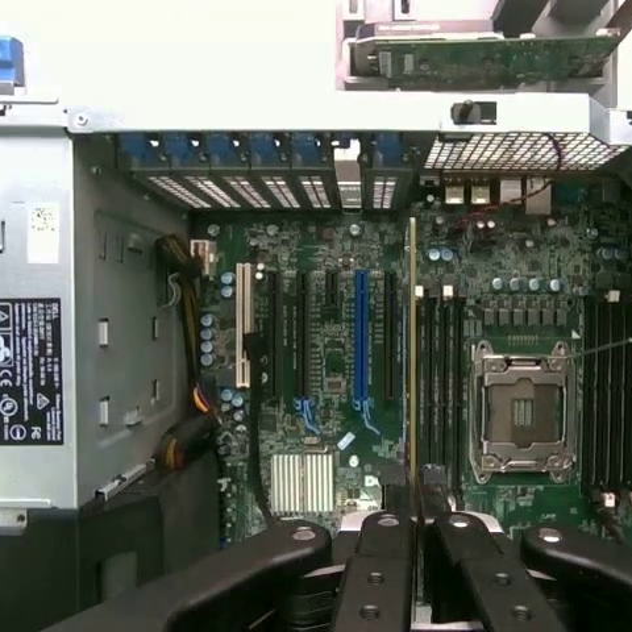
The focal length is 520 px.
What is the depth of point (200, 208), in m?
0.359
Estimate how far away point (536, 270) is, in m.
0.370
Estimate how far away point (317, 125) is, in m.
0.218
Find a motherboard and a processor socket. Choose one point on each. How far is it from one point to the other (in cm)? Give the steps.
Motherboard: pixel (466, 339), depth ≈ 37.0 cm
Processor socket: pixel (523, 431), depth ≈ 37.0 cm
Offset across the image ≈ 7.7 cm
Depth offset = 37.0 - 37.0 = 0.0 cm
Distance = √(offset across the image² + depth offset²) = √(7.7² + 0.0²) = 7.7 cm
